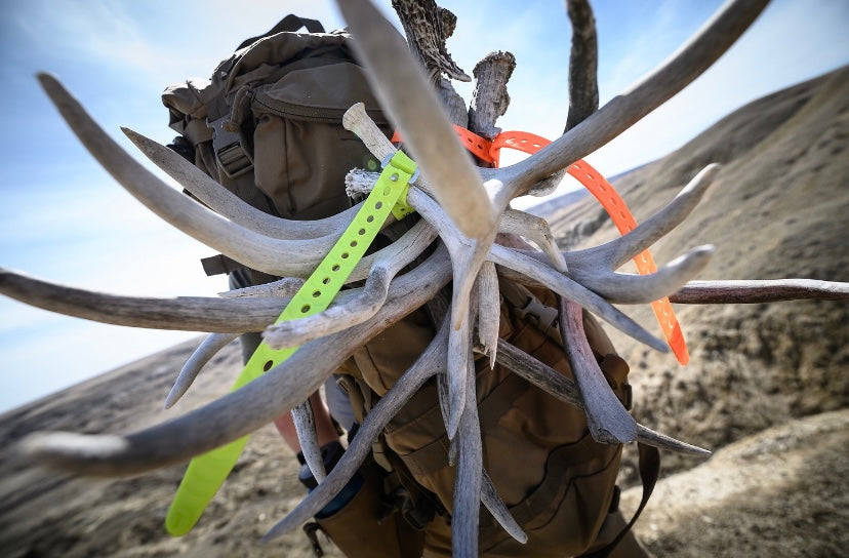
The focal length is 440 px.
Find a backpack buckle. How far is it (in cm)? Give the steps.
Position in the image: (229, 149)
Endpoints: (215, 120), (240, 175)
Span in pixels = sqrt((240 - 215)^2 + (175 - 120)^2) = 60 px
Physical span: about 8.3 cm
Distance = focal length * physical span / span in pixels = 440 * 8.3 / 60 = 60.9 cm
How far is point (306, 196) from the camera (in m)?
0.57
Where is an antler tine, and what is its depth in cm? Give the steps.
Position in the image: (240, 401)
Endpoints: (43, 463), (449, 278)
Span in pixels = sqrt((449 - 43)^2 + (463 - 278)^2) = 446 px
Physical span: about 33.5 cm
Distance = focal length * physical span / span in pixels = 440 * 33.5 / 446 = 33.0 cm
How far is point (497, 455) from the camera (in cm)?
58.2
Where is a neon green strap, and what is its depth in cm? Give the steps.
Position in the image: (297, 308)
Endpoints: (168, 529), (408, 157)
Span in pixels = sqrt((408 - 168)^2 + (529 - 157)^2) = 443 px
Physical span: about 41.9 cm
Distance = focal length * physical span / span in pixels = 440 * 41.9 / 443 = 41.6 cm
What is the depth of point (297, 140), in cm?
56.7
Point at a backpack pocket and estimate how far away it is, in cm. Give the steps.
Position in the image: (309, 137)
Endpoints: (292, 217), (325, 66)
Span in pixels = sqrt((325 - 292)^2 + (217 - 66)^2) = 155 px
Physical span: about 20.1 cm
Distance = focal length * physical span / span in pixels = 440 * 20.1 / 155 = 57.1 cm
